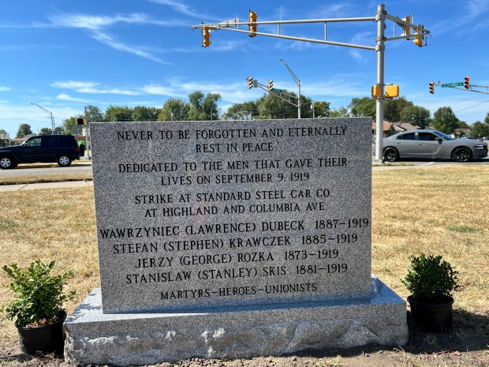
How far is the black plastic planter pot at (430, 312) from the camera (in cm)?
333.4
